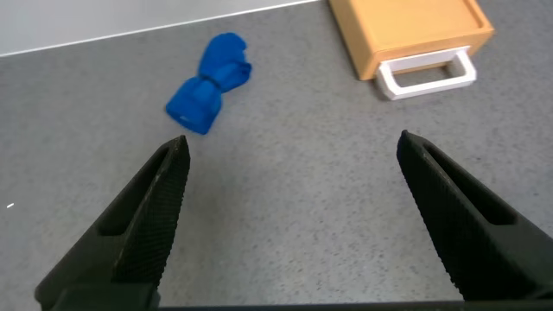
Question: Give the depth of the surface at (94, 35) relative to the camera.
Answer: It's about 0.422 m away.

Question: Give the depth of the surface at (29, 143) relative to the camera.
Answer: It's about 0.344 m away.

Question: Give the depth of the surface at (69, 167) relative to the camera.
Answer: It's about 0.329 m away.

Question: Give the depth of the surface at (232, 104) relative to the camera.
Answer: It's about 0.364 m away.

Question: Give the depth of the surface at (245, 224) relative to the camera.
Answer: It's about 0.294 m away.

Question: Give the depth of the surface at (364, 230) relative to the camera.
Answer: It's about 0.287 m away.

